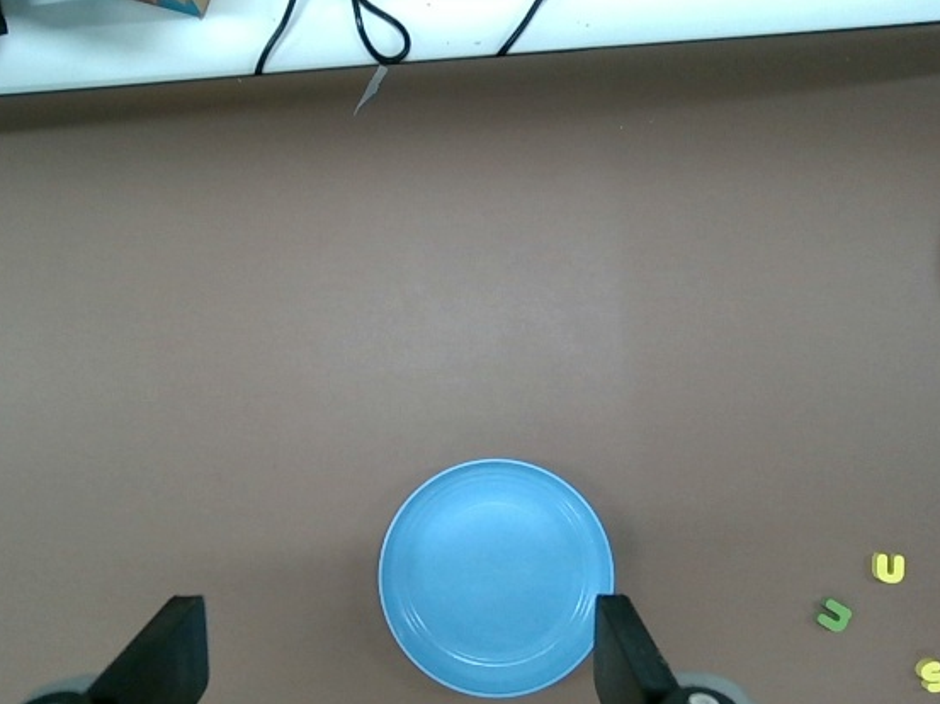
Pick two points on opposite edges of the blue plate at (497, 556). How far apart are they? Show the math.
Physical size ≈ 19.8 cm
Edge pixels: (453, 687), (534, 467)
Size in pixels = sqrt((534 - 453)^2 + (687 - 467)^2) = 234 px
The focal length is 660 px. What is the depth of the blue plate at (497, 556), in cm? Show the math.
Depth = focal length * physical size / size in pixels = 660 * 19.8 / 234 = 55.8 cm
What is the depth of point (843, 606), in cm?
56.7
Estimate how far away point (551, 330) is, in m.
0.59
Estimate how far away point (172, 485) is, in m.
0.59
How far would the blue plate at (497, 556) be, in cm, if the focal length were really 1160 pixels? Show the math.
Depth = focal length * physical size / size in pixels = 1160 * 19.8 / 234 = 98.2 cm
